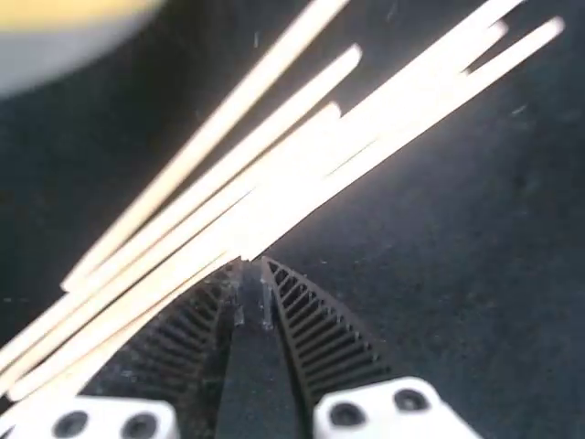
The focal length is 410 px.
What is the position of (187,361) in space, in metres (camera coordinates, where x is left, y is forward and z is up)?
(0.025, 0.089, -0.030)

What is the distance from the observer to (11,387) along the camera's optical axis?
15.0 cm

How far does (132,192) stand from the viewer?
0.433ft

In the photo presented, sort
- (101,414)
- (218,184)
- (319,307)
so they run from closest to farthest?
(101,414)
(319,307)
(218,184)

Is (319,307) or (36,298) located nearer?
(319,307)

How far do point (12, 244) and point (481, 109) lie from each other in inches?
6.18

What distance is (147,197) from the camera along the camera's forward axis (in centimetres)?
13.3

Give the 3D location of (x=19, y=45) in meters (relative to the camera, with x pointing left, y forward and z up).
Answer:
(0.080, 0.116, 0.050)

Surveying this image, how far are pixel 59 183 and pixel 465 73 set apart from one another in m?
0.13

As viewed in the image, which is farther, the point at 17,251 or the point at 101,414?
the point at 17,251

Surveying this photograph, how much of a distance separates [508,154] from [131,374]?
0.12 metres

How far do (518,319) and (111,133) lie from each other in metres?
0.15

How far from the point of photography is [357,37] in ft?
0.39

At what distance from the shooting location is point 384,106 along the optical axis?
5.02 inches

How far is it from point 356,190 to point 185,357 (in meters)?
0.07

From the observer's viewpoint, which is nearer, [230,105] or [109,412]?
[109,412]

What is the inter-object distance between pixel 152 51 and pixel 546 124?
123 millimetres

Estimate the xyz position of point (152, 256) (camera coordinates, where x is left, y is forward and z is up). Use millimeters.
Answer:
(51, 139, -12)

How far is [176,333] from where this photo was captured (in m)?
0.10

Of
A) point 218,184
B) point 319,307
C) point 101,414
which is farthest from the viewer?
point 218,184

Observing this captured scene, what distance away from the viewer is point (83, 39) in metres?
0.12

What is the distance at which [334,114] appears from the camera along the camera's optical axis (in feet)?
0.42

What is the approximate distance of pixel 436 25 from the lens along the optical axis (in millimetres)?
120
